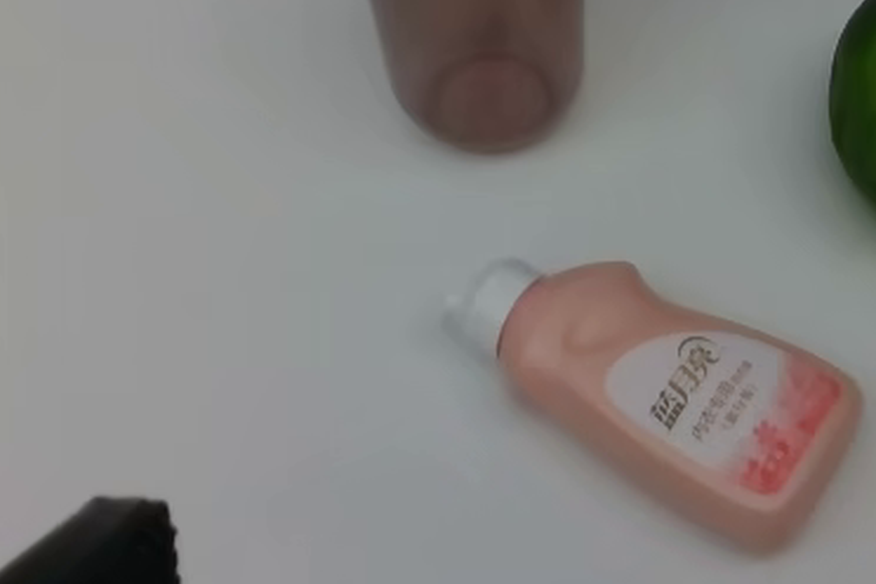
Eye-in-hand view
Query: The pink soap bottle: nearer than 400 mm to the end effector's fingertips? Answer yes or no.
Result: yes
